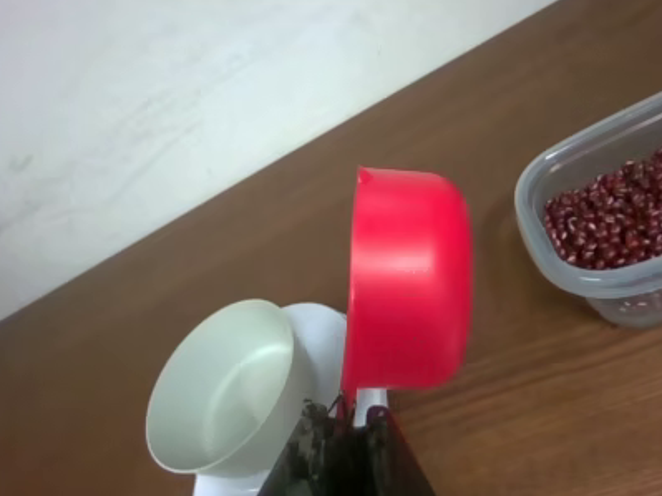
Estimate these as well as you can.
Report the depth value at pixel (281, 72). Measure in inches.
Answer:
24.4 in.
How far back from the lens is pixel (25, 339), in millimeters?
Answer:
777 mm.
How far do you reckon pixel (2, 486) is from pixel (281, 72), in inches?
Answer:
21.1 in.
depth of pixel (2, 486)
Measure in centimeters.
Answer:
57.7 cm.
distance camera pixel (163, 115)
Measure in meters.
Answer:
0.653 m.
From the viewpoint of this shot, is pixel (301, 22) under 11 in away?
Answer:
No.
